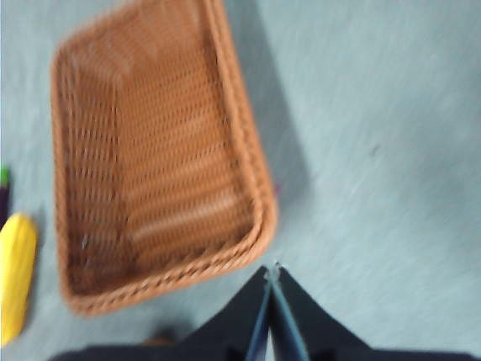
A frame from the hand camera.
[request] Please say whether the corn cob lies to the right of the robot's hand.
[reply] no
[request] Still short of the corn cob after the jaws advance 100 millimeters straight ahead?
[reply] yes
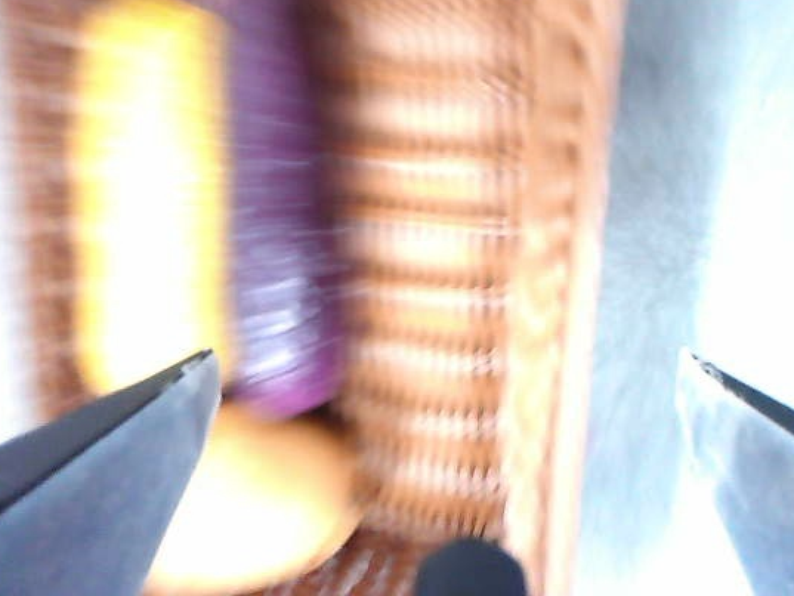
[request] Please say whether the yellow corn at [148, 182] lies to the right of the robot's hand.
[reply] no
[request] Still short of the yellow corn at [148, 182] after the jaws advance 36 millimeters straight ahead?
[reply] yes
